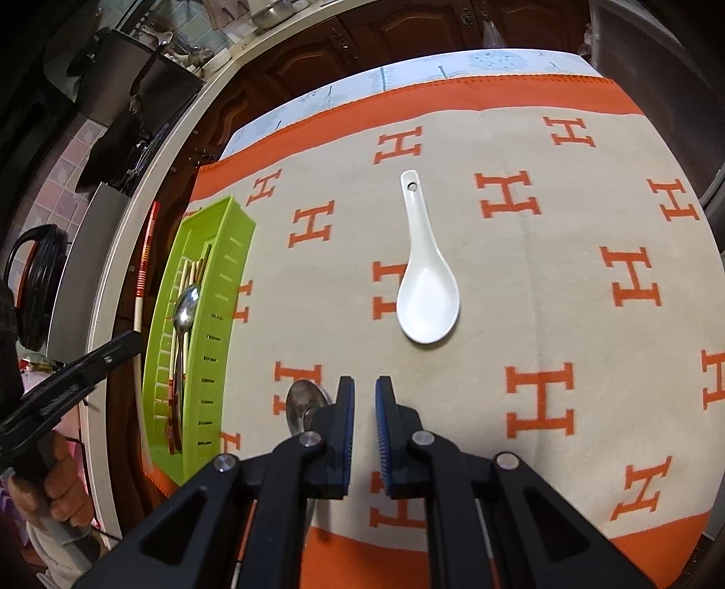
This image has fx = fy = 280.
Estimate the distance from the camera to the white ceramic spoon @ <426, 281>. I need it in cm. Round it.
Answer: 18 cm
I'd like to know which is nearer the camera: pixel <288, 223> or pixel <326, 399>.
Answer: Pixel <326, 399>
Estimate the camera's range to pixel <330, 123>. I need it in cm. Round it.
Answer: 29 cm
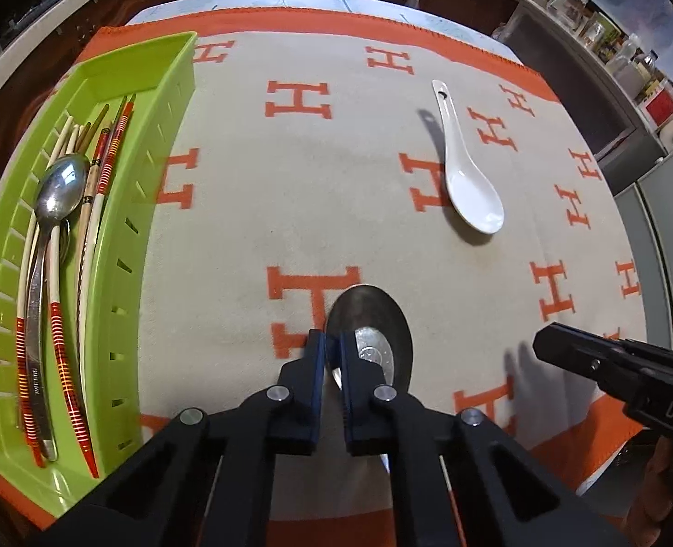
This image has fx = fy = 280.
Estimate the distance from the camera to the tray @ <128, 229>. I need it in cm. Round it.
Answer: 11 cm
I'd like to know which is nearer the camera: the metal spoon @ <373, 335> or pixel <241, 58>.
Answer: The metal spoon @ <373, 335>
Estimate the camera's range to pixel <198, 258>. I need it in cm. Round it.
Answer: 13 cm
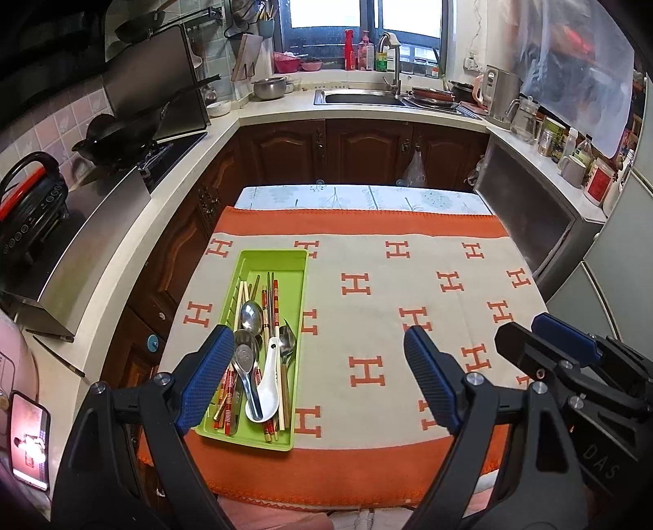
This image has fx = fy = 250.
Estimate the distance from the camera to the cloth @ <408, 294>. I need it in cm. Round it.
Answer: 40 cm
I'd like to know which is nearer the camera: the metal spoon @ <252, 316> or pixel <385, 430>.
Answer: Pixel <385, 430>
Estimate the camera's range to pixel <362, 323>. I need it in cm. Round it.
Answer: 36 cm
